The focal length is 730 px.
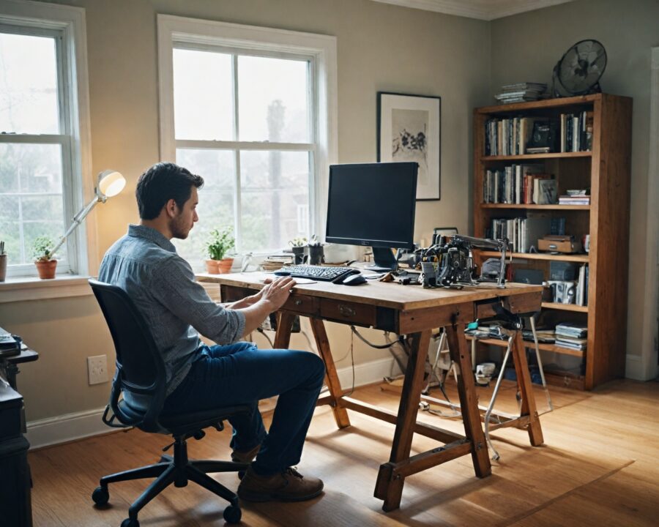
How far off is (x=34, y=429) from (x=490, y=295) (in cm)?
232

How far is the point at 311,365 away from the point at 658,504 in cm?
150

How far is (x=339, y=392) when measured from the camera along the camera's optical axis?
12.8ft

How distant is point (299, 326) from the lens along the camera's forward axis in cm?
423

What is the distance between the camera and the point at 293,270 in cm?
346

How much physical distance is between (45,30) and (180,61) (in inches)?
28.8

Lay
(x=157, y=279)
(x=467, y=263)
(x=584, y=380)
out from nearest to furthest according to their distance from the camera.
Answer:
(x=157, y=279) → (x=467, y=263) → (x=584, y=380)

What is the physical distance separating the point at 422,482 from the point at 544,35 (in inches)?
132

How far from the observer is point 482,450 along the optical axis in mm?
3180

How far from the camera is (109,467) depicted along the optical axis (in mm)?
3363

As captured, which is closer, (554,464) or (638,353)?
(554,464)

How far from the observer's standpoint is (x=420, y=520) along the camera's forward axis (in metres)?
2.80

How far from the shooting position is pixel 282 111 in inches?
177

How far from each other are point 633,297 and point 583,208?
70cm

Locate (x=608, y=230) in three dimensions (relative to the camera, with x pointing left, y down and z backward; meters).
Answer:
(-1.75, -0.21, -4.56)

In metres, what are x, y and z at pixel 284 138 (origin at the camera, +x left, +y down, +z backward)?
(0.28, -0.77, -4.50)

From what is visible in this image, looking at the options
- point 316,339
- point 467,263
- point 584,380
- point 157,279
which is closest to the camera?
point 157,279

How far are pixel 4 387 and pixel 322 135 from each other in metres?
3.07

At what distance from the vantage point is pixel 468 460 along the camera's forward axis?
11.2 ft

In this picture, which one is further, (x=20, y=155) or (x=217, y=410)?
(x=20, y=155)

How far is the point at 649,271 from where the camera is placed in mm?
4664

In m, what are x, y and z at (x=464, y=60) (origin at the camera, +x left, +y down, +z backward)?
(-0.98, -1.48, -5.29)

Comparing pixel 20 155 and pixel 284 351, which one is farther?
pixel 20 155
